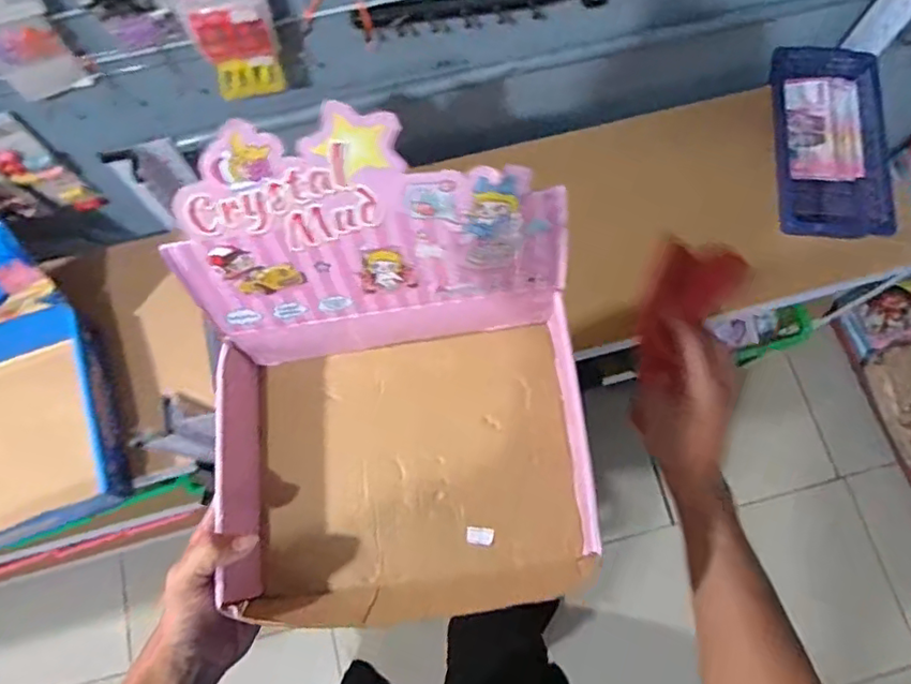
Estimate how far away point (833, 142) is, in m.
0.792
